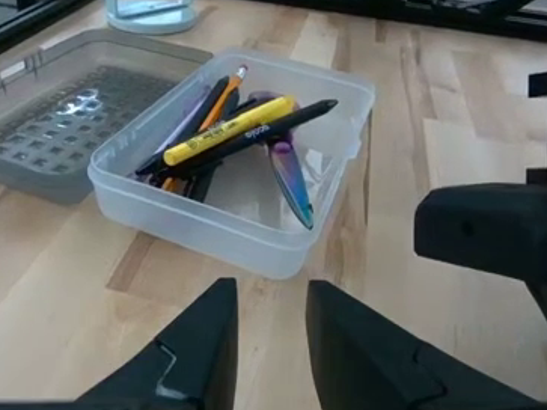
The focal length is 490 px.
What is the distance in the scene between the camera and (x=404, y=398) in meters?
0.062

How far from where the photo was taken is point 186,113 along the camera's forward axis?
1.105 feet

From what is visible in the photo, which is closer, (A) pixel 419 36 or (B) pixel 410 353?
(B) pixel 410 353

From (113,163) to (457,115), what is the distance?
0.308 metres

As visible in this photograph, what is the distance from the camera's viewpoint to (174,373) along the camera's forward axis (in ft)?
0.208

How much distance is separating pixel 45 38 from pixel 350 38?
0.336 metres

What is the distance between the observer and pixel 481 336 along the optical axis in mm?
246

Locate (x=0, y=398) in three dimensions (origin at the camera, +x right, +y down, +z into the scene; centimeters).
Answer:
(-11.5, 8.2, 19.3)

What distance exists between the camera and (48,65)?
0.385 metres

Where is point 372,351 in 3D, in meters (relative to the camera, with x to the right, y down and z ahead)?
(0.014, 0.022, 0.073)

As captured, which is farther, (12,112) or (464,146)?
(464,146)

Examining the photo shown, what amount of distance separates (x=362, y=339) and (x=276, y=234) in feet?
0.546

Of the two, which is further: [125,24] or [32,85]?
[125,24]

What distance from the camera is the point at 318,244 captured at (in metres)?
0.280

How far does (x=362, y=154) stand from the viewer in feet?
1.209

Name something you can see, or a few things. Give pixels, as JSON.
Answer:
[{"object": "clear plastic supply box", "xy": [232, 232]}]

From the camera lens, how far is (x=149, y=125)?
30.3cm

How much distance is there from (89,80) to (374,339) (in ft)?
1.292
